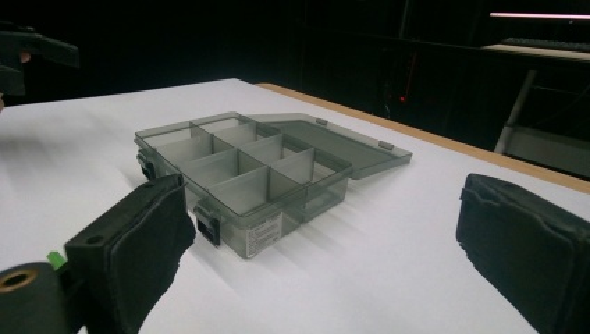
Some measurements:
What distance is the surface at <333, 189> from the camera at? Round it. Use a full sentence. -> The camera is separated from the surface at <333, 189> by 27 cm.
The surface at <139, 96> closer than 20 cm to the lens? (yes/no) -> No
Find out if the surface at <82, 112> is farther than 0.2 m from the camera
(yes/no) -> Yes
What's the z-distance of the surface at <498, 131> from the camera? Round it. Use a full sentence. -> The distance between the lens and the surface at <498, 131> is 157 cm.
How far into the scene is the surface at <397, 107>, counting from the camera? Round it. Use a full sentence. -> The depth of the surface at <397, 107> is 199 cm.
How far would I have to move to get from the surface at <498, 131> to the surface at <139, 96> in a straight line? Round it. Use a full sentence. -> Between the surface at <498, 131> and the surface at <139, 96>, the distance is 169 cm.
